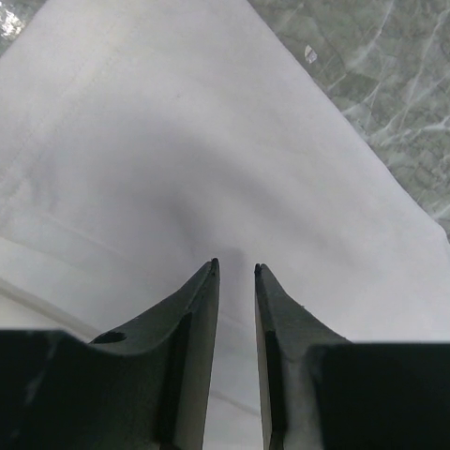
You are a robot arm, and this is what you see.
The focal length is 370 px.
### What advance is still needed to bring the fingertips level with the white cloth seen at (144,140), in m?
0.040 m.

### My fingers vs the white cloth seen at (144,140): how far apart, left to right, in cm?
Left: 3.8 cm.

